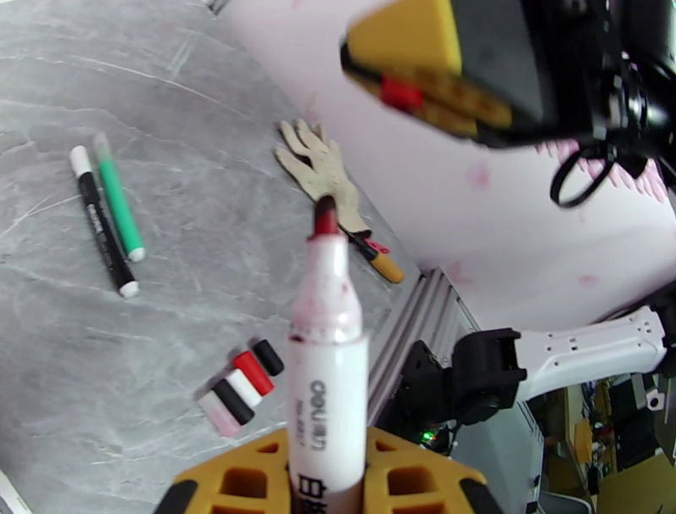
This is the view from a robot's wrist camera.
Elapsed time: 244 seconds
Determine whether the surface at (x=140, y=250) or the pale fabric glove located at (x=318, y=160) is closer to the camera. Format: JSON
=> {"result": "surface at (x=140, y=250)"}
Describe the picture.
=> A yellow gripper holds an uncapped white marker with a dark red tip above a grey table with pens, a row of caps and a glove, while other robot arms are visible to the right.
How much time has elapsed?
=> 244 seconds have elapsed.
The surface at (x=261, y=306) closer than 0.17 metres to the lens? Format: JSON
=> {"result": false}
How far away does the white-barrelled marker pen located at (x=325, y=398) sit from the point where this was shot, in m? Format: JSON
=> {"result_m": 0.057}
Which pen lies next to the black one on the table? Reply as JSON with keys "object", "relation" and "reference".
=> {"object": "green pen", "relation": "next to", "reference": "black pen"}
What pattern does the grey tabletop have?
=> Marble-like veining
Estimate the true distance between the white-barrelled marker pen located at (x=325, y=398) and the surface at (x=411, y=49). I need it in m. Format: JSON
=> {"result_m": 0.098}
